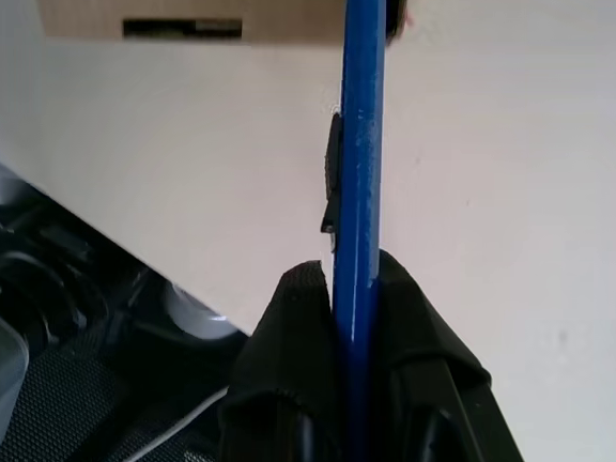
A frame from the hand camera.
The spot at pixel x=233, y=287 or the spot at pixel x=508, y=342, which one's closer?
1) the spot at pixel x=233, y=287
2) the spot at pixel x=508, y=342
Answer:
2
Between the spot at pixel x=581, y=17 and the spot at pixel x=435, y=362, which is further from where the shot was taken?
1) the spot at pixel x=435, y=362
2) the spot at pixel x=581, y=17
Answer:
2
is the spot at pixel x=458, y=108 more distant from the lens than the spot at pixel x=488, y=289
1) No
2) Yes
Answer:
1
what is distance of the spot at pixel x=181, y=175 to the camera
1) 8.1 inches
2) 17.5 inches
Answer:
1
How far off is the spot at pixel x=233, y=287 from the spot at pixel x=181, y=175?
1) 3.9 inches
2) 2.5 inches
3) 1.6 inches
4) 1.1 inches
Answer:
2
